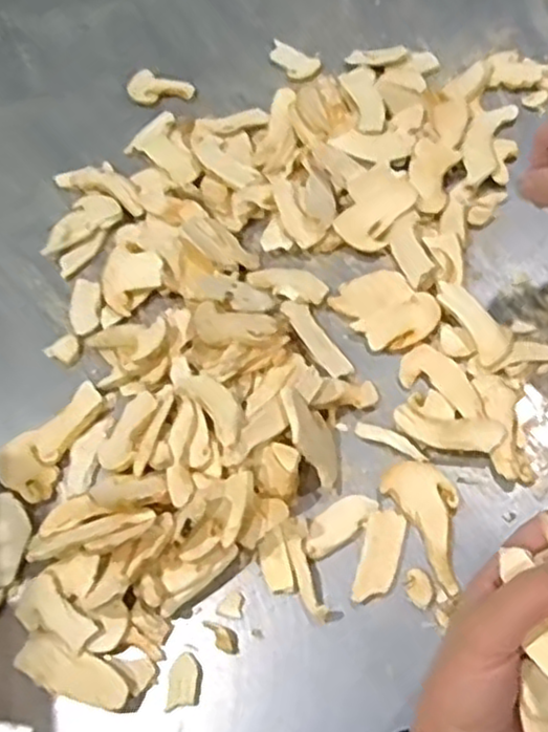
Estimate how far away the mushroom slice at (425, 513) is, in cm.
40.5
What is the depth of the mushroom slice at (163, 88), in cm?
58.5
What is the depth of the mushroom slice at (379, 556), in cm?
39.5
